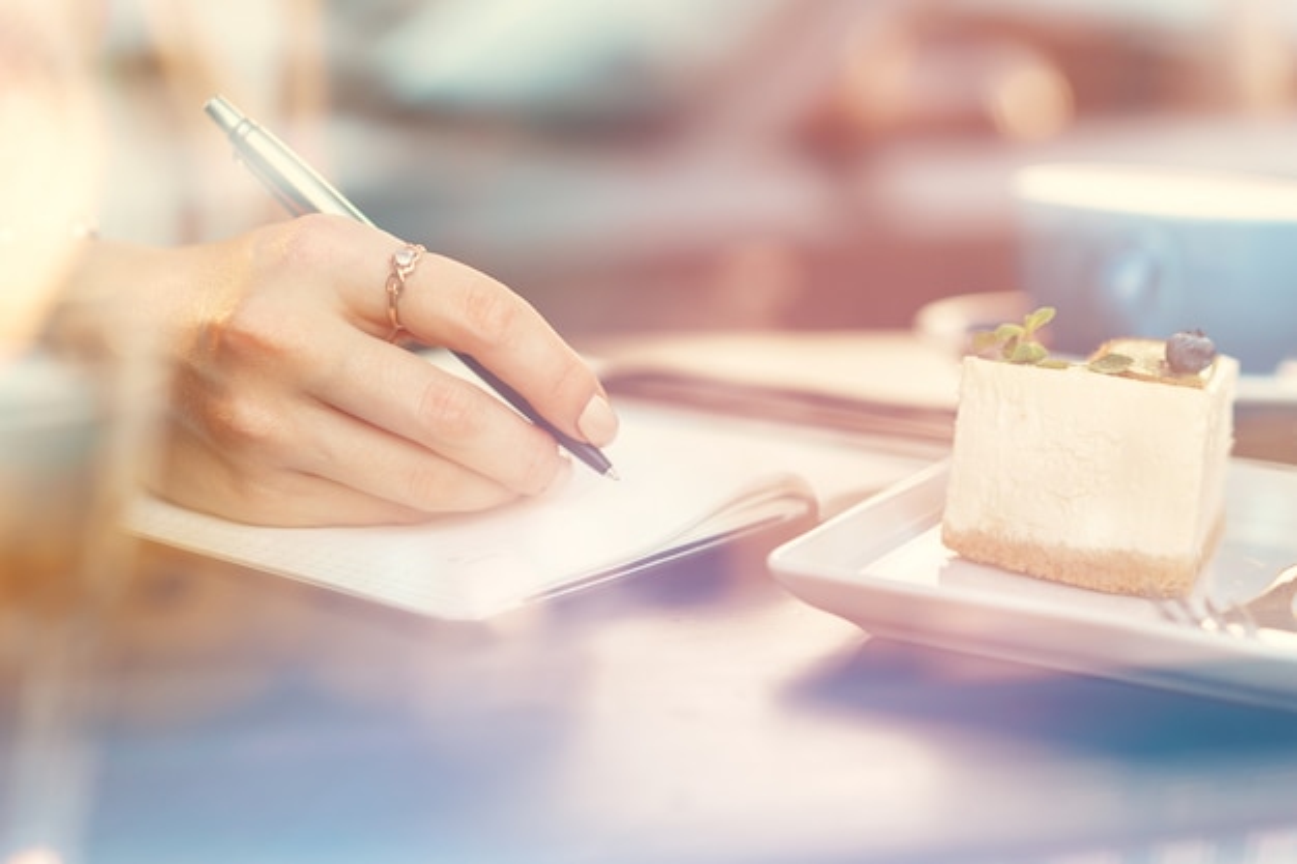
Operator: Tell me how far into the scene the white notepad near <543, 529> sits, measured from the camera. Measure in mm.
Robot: 502
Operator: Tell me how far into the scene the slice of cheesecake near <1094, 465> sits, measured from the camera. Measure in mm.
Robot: 507
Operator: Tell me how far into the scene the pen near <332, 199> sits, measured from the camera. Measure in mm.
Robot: 514
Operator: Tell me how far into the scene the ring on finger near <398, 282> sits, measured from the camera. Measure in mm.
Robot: 502
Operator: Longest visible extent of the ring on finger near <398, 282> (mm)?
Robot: 23
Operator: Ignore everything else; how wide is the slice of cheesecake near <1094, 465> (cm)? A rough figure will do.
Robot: 7
